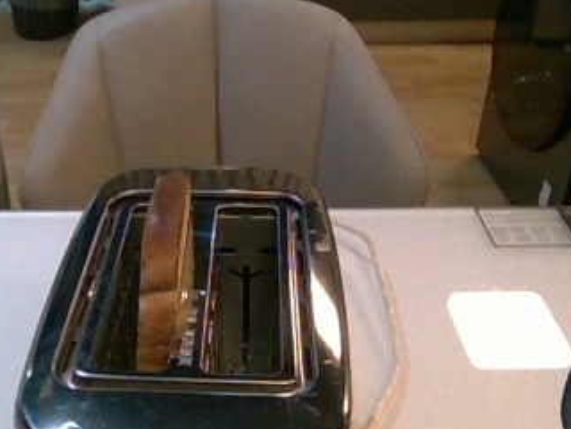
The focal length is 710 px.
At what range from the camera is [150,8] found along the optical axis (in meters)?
0.90

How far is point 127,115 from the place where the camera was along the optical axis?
890 millimetres

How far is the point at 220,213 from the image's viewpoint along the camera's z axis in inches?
17.34

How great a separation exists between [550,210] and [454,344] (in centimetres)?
27.0

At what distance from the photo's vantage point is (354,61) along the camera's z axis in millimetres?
911

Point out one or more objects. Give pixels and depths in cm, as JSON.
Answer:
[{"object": "card", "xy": [548, 226], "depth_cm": 79.2}]

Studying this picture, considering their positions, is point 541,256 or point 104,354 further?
point 541,256

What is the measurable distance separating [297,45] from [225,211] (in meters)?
0.53

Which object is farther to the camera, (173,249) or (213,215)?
(213,215)

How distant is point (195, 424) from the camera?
29.2cm

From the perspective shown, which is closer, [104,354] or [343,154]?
[104,354]

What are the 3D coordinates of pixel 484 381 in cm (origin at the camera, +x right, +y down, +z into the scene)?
(15.9, 13.5, 59.2)

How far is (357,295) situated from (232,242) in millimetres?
248

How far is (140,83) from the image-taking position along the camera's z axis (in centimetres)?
89.3

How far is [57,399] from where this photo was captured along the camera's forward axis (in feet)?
0.98

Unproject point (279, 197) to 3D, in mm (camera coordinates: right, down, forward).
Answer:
(-5, -11, 448)

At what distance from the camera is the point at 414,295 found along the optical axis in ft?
2.23

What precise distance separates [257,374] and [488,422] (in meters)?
0.29
